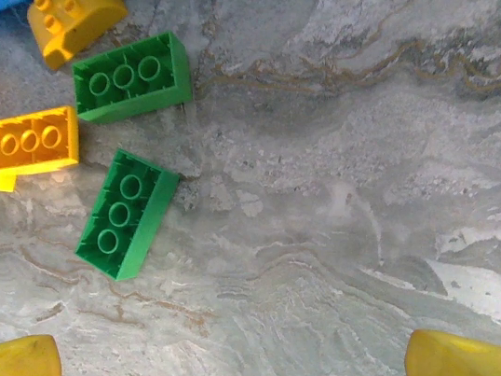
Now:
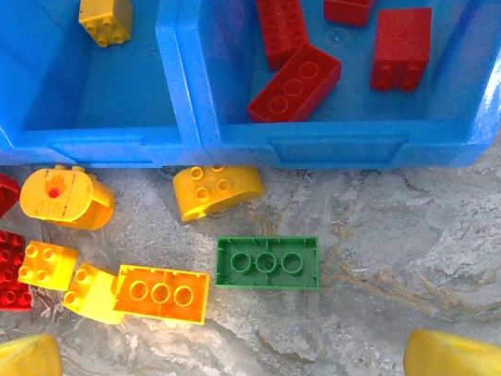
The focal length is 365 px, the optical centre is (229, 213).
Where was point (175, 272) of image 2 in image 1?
[39, 116]
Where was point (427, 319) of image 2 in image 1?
[310, 100]
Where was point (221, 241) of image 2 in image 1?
[77, 68]
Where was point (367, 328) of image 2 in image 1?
[248, 127]
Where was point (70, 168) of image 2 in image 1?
out of view
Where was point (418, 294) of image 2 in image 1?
[298, 75]
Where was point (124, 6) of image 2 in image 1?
out of view
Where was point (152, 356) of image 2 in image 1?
[47, 215]
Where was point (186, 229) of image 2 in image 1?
[57, 76]
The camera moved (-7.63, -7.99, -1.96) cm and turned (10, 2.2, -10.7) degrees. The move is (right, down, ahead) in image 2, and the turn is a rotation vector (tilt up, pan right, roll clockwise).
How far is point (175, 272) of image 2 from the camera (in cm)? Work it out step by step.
In image 1: (39, 116)
Lens distortion: small
Corrected for the turn = (39, 116) rotated by (-10, -2.2, 10.7) degrees = (44, 146)
Shift in x = 44 − 175 = -131 px
Pixels from centre = 44 − 229 = -185 px
Depth = (focal length × move right − pixels from centre × move ahead) ÷ shift = (365 × (-7.63) − (-185) × (-1.96)) ÷ (-131) = (-2784.95 − 362.6) ÷ (-131) = -3147.55 ÷ (-131) = 24.0 cm
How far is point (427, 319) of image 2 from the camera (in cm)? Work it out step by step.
In image 1: (310, 100)
Lens distortion: small
Corrected for the turn = (310, 100) rotated by (-10, -2.2, 10.7) degrees = (306, 182)
Shift in y = 182 − 319 = -137 px
Pixels from centre = 182 − 213 = -31 px
Depth = (focal length × move down − pixels from centre × move ahead) ÷ shift = (365 × (-7.99) − (-31) × (-1.96)) ÷ (-137) = (-2916.35 − 60.76) ÷ (-137) = -2977.11 ÷ (-137) = 21.7 cm
